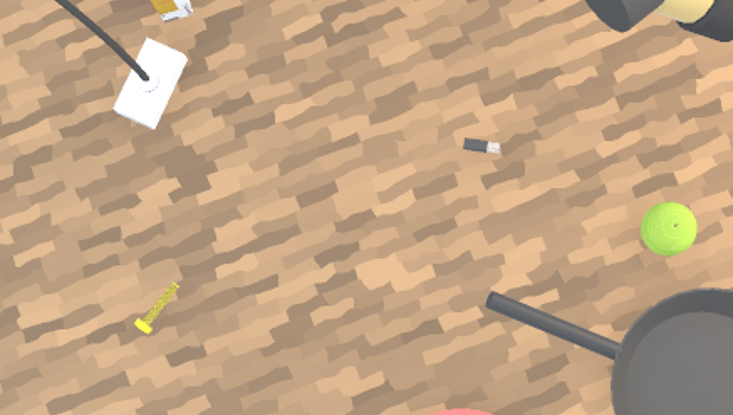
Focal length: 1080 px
[request] Depth of the spot at (343, 86) from the viewer? Tell me briefly.
[reply] The camera is 1.40 meters from the spot at (343, 86).
[request] Is the gap between the camera and the pan at (701, 383) smaller than 2 meters?
[reply] yes
[request] Can you estimate how far the pan at (701, 383) is from the spot at (212, 388)? Tell me briefly.
[reply] The distance is about 0.61 meters.
[request] Camera distance of the spot at (722, 306)? Tell me briefly.
[reply] 1.33 meters from the camera.
